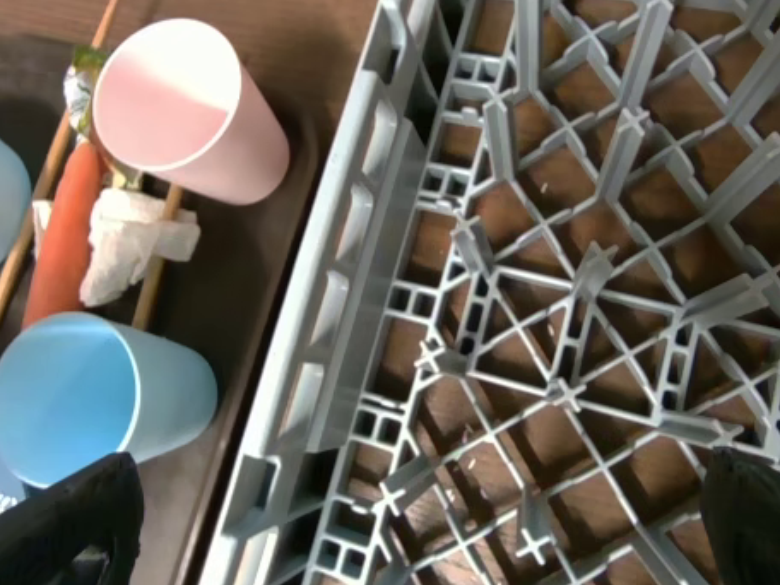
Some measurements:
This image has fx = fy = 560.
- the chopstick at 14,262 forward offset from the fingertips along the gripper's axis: 0.249 m
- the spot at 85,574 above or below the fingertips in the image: below
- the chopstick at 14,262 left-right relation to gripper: left
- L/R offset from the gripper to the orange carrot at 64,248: left: 0.214 m
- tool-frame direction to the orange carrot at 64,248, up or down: down
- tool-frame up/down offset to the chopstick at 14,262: down: 0.054 m
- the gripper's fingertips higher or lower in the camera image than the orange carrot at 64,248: lower
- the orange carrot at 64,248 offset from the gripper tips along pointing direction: 0.232 m
